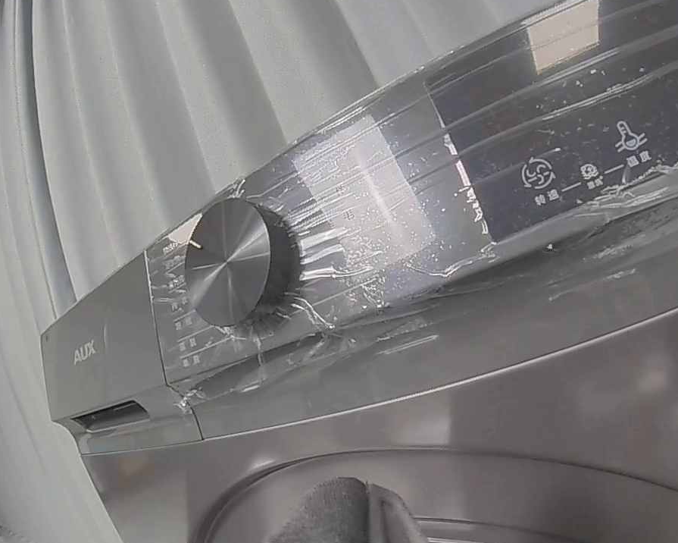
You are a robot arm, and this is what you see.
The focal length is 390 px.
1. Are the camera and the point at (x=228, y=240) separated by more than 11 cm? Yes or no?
Yes.
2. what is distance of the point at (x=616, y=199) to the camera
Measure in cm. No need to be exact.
Approx. 11 cm.
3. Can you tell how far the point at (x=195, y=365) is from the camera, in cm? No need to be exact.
Approx. 20 cm.
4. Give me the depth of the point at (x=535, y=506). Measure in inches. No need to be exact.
Approx. 6 in.
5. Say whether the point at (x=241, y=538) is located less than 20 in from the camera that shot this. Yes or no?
Yes.
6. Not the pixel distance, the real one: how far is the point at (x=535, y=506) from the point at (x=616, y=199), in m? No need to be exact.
Approx. 0.13 m.
